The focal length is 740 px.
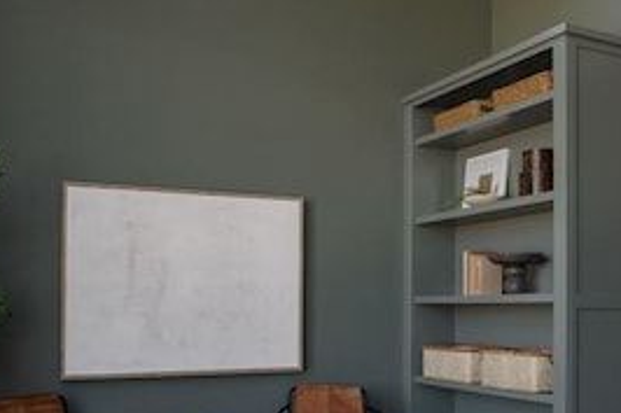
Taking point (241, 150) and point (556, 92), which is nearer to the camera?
point (556, 92)

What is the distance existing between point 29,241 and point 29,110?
59 centimetres

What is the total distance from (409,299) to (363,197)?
2.01ft

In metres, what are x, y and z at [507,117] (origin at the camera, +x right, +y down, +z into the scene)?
(0.94, -0.41, 3.61)

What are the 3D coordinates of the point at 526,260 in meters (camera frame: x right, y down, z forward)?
(1.03, 0.27, 3.52)

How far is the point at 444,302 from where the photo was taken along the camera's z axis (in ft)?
12.6

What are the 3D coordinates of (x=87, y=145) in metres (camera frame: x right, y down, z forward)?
(-1.03, -0.27, 3.47)

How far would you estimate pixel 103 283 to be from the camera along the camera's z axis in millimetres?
3380

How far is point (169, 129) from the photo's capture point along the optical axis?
3640mm

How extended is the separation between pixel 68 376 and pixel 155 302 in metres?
0.51

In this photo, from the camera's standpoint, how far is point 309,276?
3.85 meters

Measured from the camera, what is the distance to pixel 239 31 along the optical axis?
3.88 meters

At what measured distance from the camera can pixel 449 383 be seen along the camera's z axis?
12.0 feet

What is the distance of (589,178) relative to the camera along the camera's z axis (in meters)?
3.15

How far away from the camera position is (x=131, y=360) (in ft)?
11.1

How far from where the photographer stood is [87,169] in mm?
3445

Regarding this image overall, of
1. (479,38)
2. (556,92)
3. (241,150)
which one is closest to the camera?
(556,92)

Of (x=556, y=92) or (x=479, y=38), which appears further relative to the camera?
(x=479, y=38)

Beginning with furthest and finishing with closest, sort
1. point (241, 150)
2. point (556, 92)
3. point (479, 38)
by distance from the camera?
point (479, 38) → point (241, 150) → point (556, 92)

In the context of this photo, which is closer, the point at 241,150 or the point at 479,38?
the point at 241,150

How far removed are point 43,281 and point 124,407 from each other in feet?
2.27

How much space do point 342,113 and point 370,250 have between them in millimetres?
752

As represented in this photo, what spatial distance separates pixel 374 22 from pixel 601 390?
230 cm
